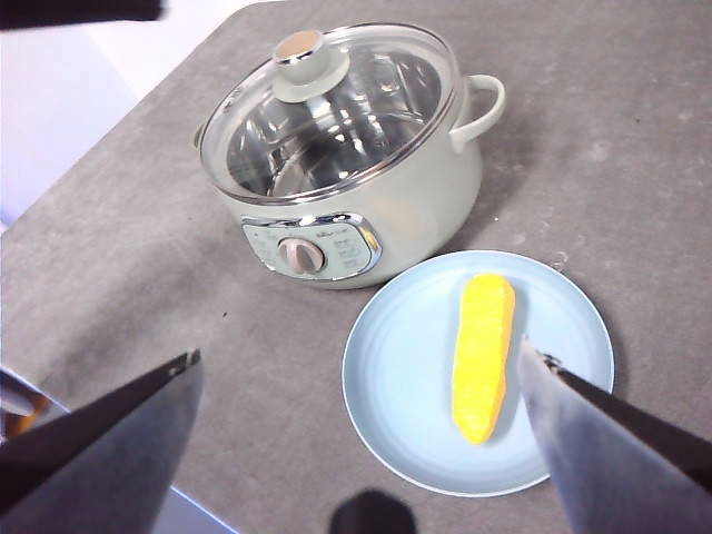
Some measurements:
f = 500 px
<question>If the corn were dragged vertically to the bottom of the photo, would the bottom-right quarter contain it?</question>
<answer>yes</answer>
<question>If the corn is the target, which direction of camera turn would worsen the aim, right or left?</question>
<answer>left</answer>
